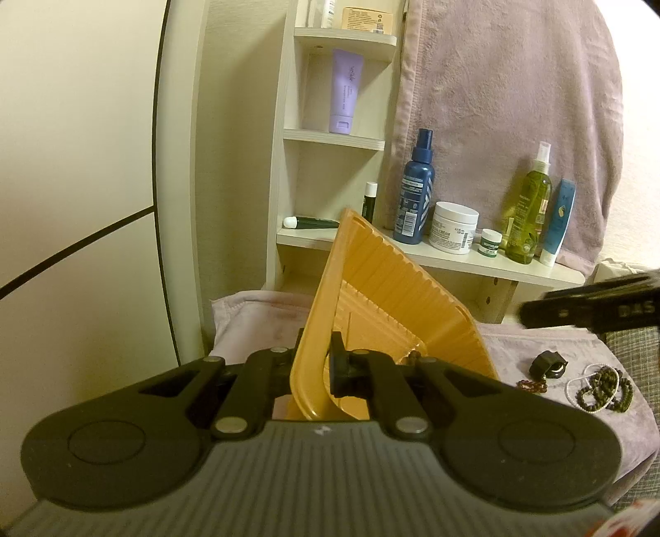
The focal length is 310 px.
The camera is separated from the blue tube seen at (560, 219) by thirty-seven centimetres.
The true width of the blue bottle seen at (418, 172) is four centimetres.
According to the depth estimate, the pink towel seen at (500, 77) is thirty-three centimetres from the camera.
